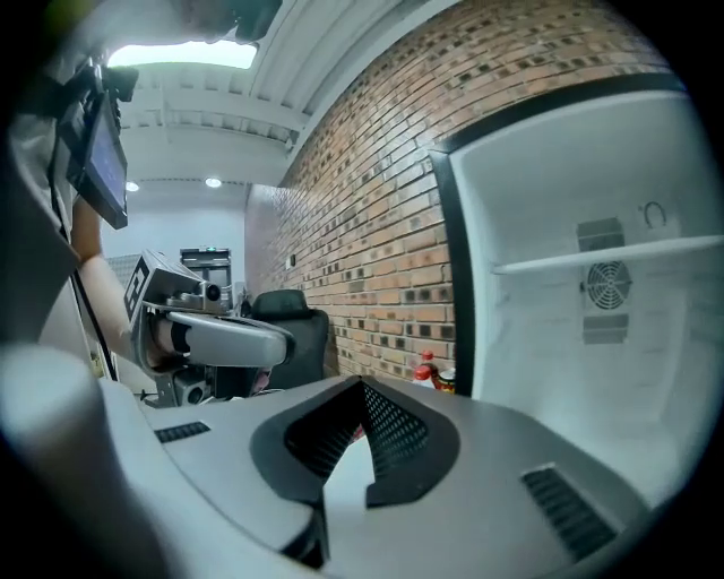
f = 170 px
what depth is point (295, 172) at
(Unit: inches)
From the lens, point (295, 172) is about 53.0 in away.
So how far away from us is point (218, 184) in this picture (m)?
The distance from the camera to point (218, 184) is 4.036 m.
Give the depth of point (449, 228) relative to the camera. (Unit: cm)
From the lens, point (449, 228) is about 15.1 cm away.
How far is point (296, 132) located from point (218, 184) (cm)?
The direct distance between point (296, 132) and point (218, 184) works out to 503.5 cm.
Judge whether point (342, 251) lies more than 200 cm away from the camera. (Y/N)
N
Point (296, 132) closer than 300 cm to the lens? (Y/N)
Y
